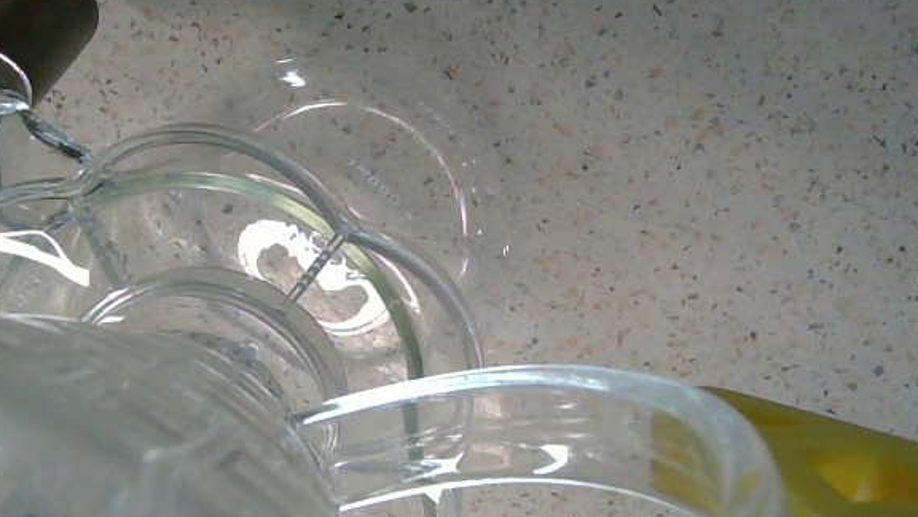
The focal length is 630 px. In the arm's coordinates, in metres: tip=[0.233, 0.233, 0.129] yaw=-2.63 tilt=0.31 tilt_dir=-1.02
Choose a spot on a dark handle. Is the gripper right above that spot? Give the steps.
Dark handle: at (40, 21)
Spot straight below the gripper: (464, 239)
Offset right in the picture ≈ -0.097 m
Offset up in the picture ≈ 0.067 m
Picture right, in the arm's axes = (cos(yaw), sin(yaw)) = (cos(-2.63), sin(-2.63)) = (-0.872, -0.490)
Picture up, in the arm's axes = (-sin(yaw), cos(yaw)) = (0.490, -0.872)
Move = offset right × picture right + offset up × picture up = -0.097 × (-0.872, -0.490) + 0.067 × (0.490, -0.872) = (0.117, -0.011) m
Goal = tip + move = (0.233, 0.233) + (0.117, -0.011) = (0.350, 0.222) m
Distance to move = √(0.117² + (-0.011)²) = 0.118 m
Lined up (within 0.02 m)? 0.118 ≥ 0.02, so no
